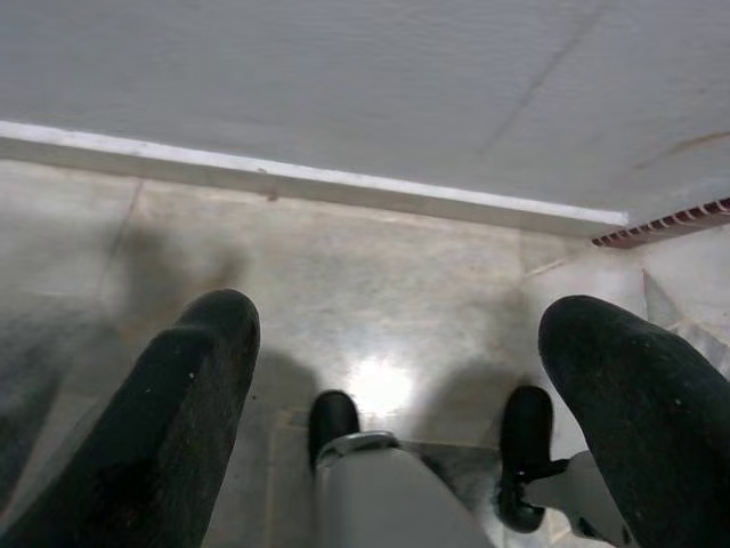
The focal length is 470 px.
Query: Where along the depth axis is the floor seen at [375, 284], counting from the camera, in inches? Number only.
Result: 26.4
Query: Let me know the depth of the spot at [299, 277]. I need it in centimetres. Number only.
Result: 65.3
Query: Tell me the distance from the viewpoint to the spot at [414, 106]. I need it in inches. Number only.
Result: 16.3
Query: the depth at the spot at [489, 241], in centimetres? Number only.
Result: 70.9
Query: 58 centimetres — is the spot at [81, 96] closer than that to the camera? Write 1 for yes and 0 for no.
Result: 1
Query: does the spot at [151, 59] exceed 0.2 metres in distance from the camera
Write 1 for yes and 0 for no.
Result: 1
